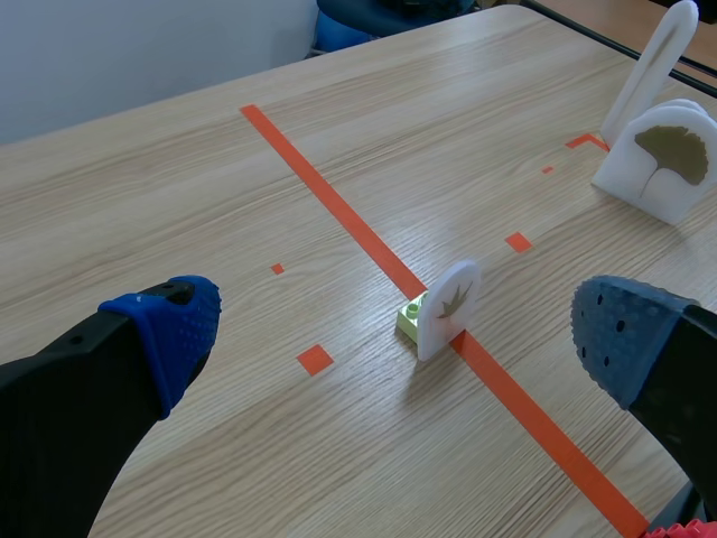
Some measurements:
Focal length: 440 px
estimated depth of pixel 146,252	38 cm
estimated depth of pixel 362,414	30 cm
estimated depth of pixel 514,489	27 cm
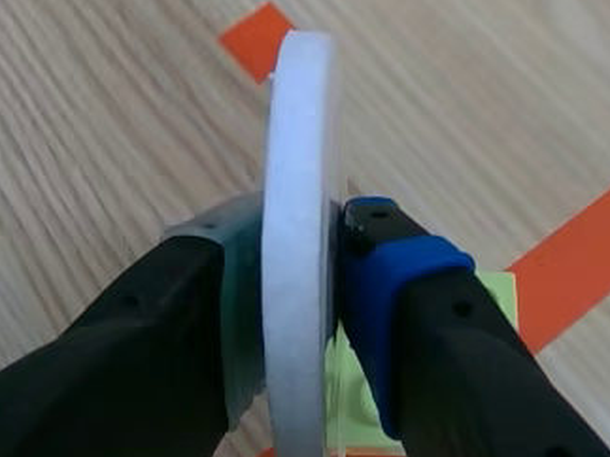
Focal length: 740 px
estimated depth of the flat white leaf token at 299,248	9 cm
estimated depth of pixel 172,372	9 cm
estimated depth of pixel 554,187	18 cm
